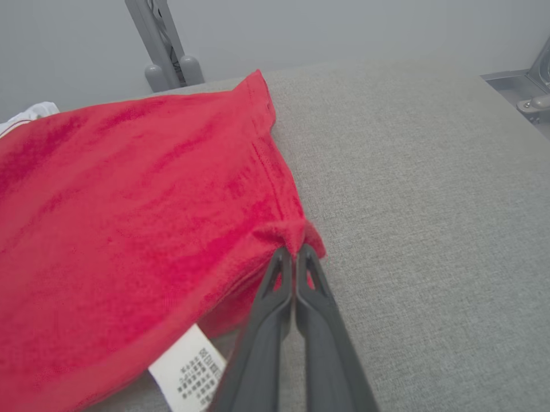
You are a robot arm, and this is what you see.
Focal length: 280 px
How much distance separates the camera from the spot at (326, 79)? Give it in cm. 30.9
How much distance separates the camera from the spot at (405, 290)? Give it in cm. 16.4
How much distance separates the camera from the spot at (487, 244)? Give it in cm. 18.0
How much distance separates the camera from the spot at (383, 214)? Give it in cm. 19.6
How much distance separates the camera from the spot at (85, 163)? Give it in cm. 23.4
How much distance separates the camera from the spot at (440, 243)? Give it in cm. 18.2
